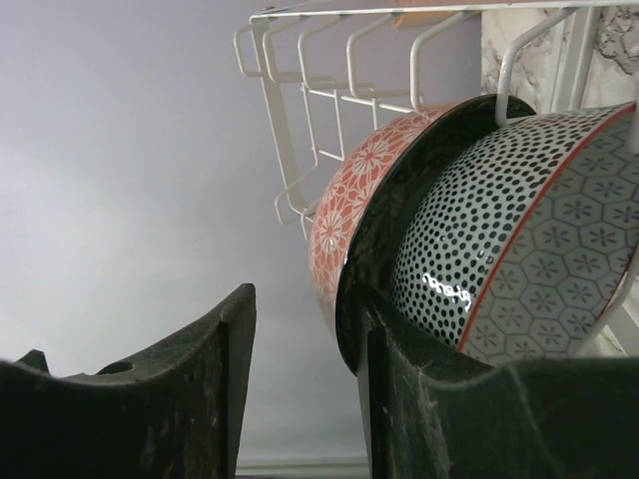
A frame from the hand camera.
Prompt: Which one is closer to the lens, the surface at x=251, y=451 or the surface at x=206, y=299, in this image? Answer in a sentence.
Response: Looking at the surface at x=251, y=451 and the surface at x=206, y=299, what sits nearer the lens is the surface at x=206, y=299.

Prompt: What is the true 3D distance from the surface at x=251, y=451 to the surface at x=273, y=270? Measure in m. Reply in plain English.
Response: Straight-line distance, the surface at x=251, y=451 to the surface at x=273, y=270: 0.407 m.

Prompt: Work out how far the surface at x=622, y=181 is from the camera's viewpoint. Measure in m. Answer in a sentence.
Response: From the viewpoint of this photo, the surface at x=622, y=181 is 0.140 m away.

Prompt: Which has the larger distance to the camera, the surface at x=273, y=270 or the surface at x=511, y=180? Answer in a sentence.
Response: Looking at the surface at x=273, y=270 and the surface at x=511, y=180, the one further back is the surface at x=273, y=270.

